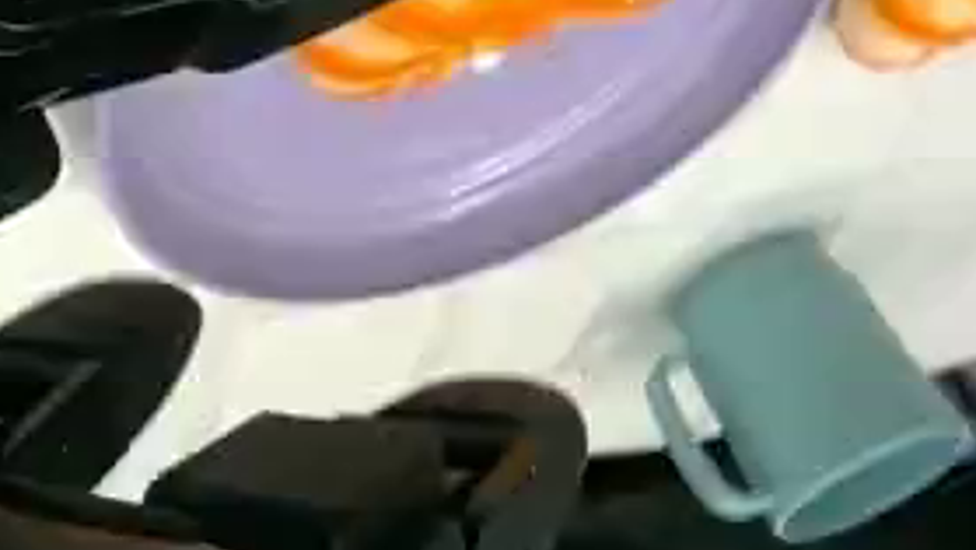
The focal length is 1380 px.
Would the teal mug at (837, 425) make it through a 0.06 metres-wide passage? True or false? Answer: false
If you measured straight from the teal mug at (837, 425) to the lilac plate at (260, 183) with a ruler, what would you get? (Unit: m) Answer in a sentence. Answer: The vector from the teal mug at (837, 425) to the lilac plate at (260, 183) has a length of 0.239 metres.
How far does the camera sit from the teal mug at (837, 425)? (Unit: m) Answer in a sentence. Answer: The distance from the camera to the teal mug at (837, 425) is 0.476 metres.
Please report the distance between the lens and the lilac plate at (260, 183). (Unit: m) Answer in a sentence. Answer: Along the camera's viewing axis, the lilac plate at (260, 183) is 0.363 metres out.
